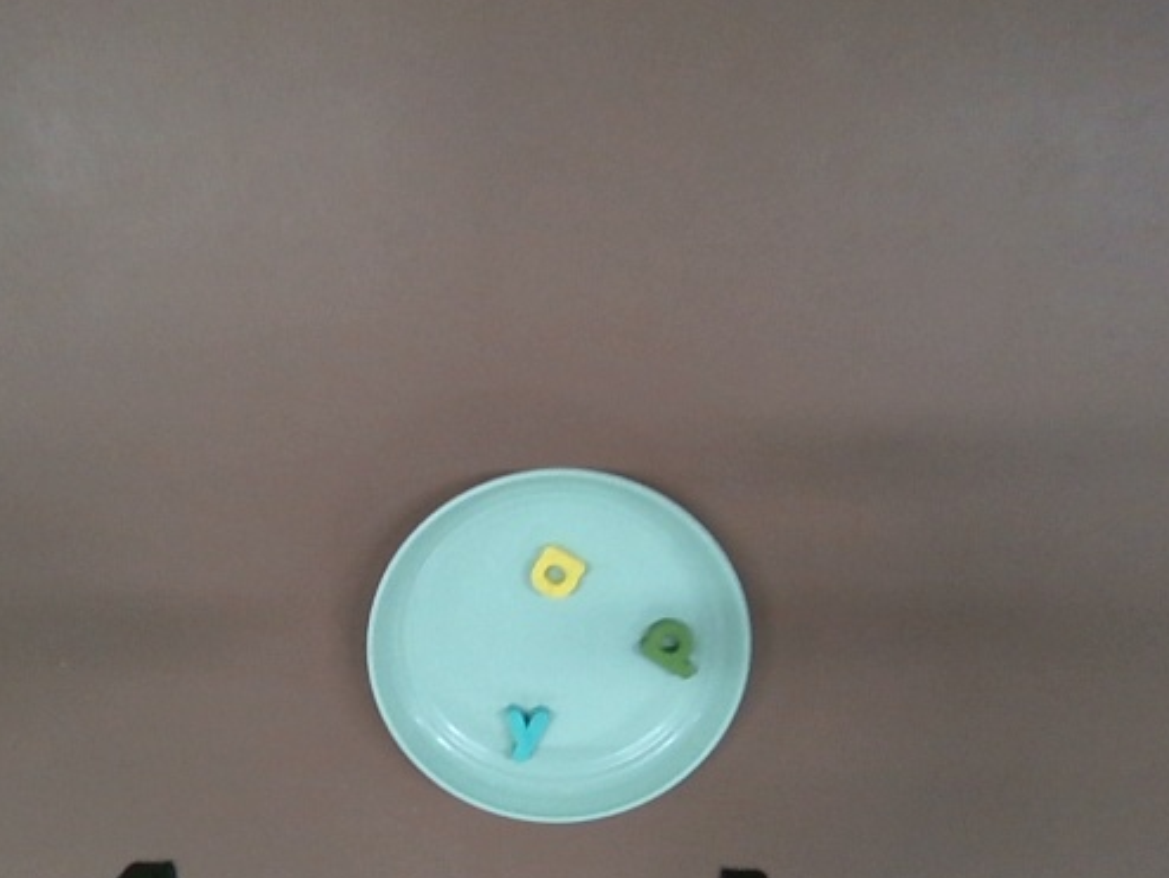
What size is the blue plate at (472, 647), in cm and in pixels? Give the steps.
True span ≈ 19.8 cm
Edge pixels: (367, 644), (748, 644)
Span in the image = 748 − 367 = 381 px
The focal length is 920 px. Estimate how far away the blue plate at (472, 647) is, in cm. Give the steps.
Depth = focal length × true span ÷ span in the image = 920 × 19.8 ÷ 381 = 47.8 cm
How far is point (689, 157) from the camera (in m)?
0.427
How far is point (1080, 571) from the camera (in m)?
0.483
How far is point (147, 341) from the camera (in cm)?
45.8
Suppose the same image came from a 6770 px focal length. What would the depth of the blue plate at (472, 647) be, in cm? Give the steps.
Depth = focal length × true span ÷ span in the image = 6770 × 19.8 ÷ 381 = 351.8 cm
